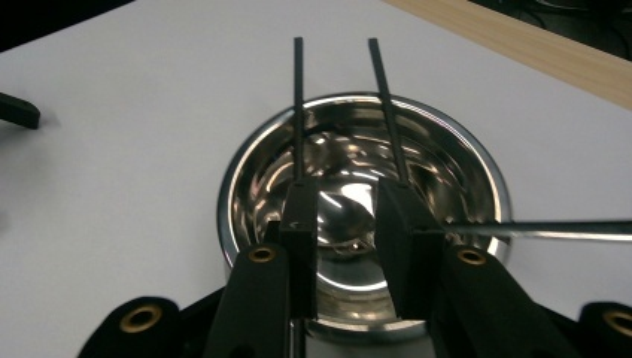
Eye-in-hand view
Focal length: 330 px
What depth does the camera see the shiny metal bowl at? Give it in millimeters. Around 202mm.
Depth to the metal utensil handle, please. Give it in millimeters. 123mm from the camera.
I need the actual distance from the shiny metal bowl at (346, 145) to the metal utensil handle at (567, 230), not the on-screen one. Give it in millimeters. Approximately 117mm.
